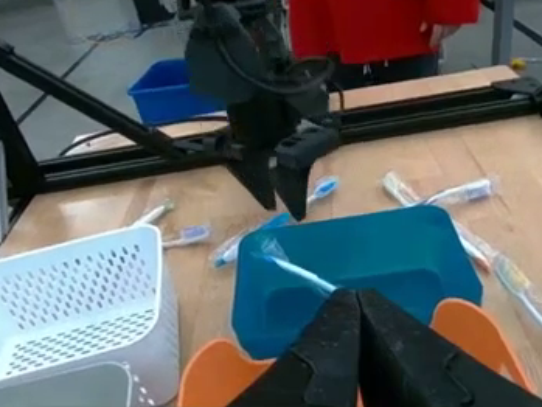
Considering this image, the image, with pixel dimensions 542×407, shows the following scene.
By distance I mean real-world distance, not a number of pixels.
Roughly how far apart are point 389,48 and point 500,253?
61.0 cm

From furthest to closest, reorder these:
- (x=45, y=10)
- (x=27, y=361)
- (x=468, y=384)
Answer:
(x=45, y=10) → (x=27, y=361) → (x=468, y=384)

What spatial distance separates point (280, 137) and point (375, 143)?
24.2 cm

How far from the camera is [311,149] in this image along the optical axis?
1.460ft

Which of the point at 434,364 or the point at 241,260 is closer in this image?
the point at 434,364

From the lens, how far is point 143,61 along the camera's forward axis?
3671mm

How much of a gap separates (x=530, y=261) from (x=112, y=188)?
21.31 inches

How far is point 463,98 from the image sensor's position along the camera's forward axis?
0.710m

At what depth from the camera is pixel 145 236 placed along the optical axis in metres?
0.470

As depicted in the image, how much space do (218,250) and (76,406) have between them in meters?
0.234

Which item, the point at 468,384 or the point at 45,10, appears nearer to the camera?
the point at 468,384

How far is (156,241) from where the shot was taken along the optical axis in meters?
0.451

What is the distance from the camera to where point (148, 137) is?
0.706m

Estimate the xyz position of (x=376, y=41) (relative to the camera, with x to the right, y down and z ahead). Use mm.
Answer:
(202, -308, 960)

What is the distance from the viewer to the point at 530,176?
55.7cm

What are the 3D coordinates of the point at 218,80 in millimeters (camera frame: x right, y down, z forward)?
(-41, -97, 405)

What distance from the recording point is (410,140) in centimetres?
67.2

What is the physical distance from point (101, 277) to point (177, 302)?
76 mm

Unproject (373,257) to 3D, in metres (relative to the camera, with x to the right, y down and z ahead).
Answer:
(0.095, 0.049, 0.458)

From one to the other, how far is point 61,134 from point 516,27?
9.790ft

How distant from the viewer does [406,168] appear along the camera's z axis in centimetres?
62.0

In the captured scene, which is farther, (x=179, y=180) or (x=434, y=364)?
(x=179, y=180)

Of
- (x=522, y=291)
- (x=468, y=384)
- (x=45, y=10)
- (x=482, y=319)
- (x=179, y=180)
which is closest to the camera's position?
(x=468, y=384)
